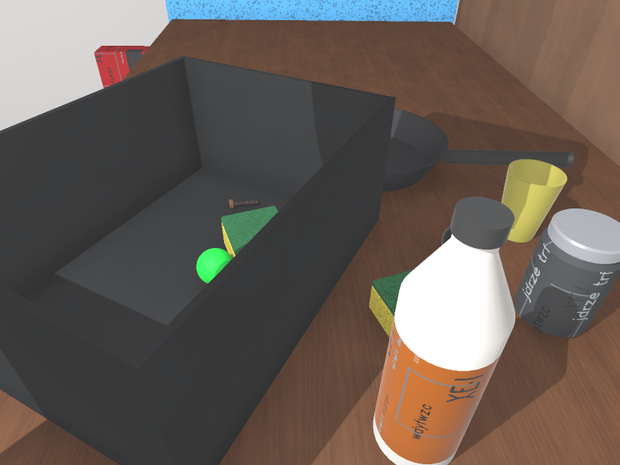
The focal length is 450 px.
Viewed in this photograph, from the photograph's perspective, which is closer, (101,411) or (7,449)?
(101,411)

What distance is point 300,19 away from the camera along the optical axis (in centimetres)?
146.1

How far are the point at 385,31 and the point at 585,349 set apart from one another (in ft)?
3.891

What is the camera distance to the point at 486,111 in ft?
2.949

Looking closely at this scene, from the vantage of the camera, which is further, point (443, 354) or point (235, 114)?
point (235, 114)

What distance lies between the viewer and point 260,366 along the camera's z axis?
14.46 inches

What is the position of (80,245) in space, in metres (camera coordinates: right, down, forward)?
(-0.275, 0.015, 0.533)

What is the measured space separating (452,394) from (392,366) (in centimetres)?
4.2

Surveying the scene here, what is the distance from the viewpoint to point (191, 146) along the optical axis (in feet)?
2.185

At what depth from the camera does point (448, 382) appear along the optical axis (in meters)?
0.271

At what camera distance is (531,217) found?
541mm

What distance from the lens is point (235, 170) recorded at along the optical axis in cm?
67.0

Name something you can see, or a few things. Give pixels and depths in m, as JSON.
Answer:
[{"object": "jar", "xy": [570, 273], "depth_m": 0.401}, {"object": "cup", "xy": [530, 195], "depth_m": 0.522}, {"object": "ball", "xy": [211, 263], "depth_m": 0.472}, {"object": "bottle", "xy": [446, 339], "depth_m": 0.251}]

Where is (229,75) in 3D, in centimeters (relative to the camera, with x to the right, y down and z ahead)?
(-10.5, -20.4, 58.0)

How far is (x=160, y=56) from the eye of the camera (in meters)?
1.136

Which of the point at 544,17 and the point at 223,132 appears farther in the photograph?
the point at 544,17

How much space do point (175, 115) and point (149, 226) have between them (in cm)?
16.0

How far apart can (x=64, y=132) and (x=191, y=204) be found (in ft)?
0.616
